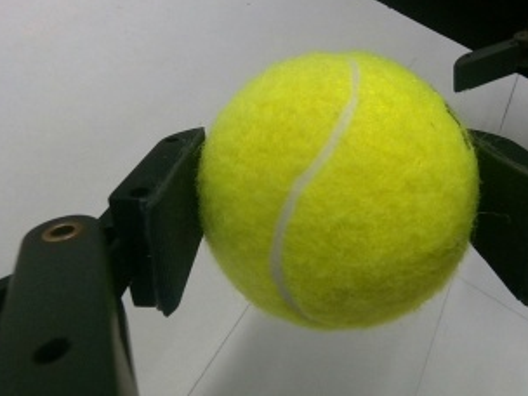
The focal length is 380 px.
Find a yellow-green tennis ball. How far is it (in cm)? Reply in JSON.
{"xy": [339, 186], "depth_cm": 7.4}
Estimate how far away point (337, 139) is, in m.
0.075
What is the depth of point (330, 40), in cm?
33.4
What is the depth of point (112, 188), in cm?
20.4
